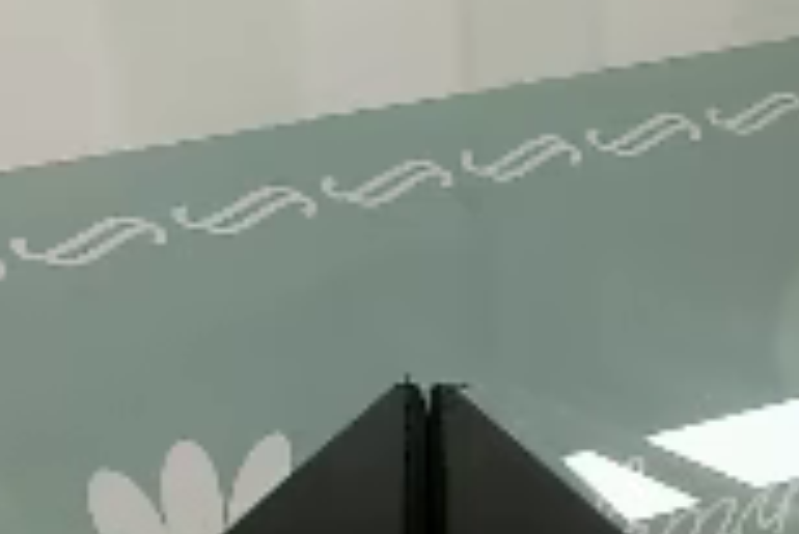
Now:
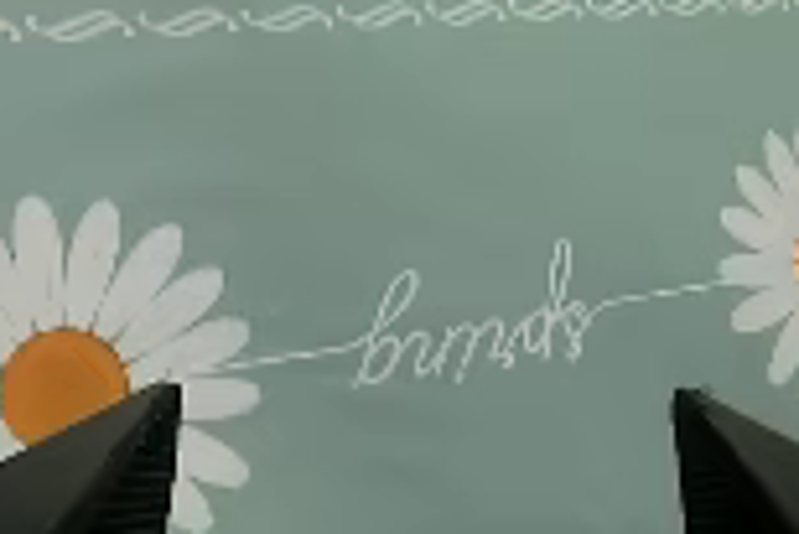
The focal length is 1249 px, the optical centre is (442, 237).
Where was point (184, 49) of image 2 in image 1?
[381, 221]
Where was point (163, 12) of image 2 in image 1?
[356, 175]
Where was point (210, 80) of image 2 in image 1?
[413, 258]
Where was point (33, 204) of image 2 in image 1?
[187, 448]
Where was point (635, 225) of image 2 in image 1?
out of view
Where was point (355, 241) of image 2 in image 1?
[577, 431]
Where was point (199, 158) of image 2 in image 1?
[394, 360]
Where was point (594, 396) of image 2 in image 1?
out of view
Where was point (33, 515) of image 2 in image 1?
on the gripper
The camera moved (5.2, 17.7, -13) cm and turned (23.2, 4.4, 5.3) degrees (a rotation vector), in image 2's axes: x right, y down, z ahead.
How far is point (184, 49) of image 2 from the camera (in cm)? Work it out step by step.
Match in image 1: (381, 221)
Lens distortion: small
With the camera's turn undone = (381, 221) rotated by (-23.2, -4.4, -5.3) degrees = (298, 766)
Disparity in y = 766 - 49 = 717 px
Pixels from centre = 766 - 237 = 529 px
Depth = (focal length × move down - pixels from centre × move ahead) / disparity = (1249 × 17.7 - 529 × (-13)) / 717 = (22107.3 - (-6877)) / 717 = 28984.3 / 717 = 40.4 cm
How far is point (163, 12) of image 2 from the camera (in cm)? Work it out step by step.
Match in image 1: (356, 175)
Lens distortion: small
With the camera's turn undone = (356, 175) rotated by (-23.2, -4.4, -5.3) degrees = (268, 716)
Disparity in y = 716 - 12 = 704 px
Pixels from centre = 716 - 237 = 479 px
Depth = (focal length × move down - pixels from centre × move ahead) / disparity = (1249 × 17.7 - 479 × (-13)) / 704 = (22107.3 - (-6227)) / 704 = 28334.3 / 704 = 40.2 cm
